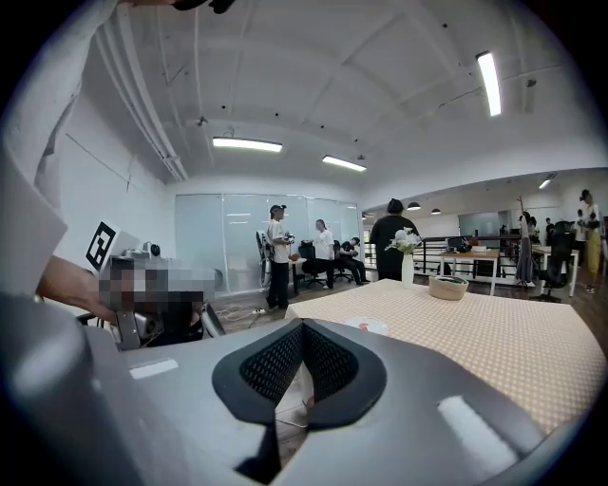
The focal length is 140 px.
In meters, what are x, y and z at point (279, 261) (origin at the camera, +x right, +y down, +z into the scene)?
(-0.367, 0.252, 2.198)

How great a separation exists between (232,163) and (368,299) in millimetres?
3802

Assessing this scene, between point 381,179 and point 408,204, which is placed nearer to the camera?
point 381,179

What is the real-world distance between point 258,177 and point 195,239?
2079mm

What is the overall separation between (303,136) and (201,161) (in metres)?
2.408

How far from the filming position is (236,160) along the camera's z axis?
3.004 meters

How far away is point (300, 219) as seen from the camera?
12.279ft

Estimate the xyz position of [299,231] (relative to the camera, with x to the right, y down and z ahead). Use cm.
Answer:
(-9.6, -37.1, 371.9)

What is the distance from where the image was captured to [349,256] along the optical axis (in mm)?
3515

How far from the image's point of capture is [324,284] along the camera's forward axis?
352.6 centimetres

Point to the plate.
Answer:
(369, 328)

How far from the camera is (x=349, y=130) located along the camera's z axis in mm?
2804

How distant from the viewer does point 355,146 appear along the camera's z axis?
3279 millimetres

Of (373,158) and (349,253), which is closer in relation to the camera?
(349,253)

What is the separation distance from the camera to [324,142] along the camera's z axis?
9.700 feet

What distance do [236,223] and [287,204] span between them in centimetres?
135.6

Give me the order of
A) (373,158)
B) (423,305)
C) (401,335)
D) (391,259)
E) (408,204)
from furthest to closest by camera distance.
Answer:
(408,204), (373,158), (391,259), (423,305), (401,335)

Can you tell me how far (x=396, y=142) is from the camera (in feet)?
9.754
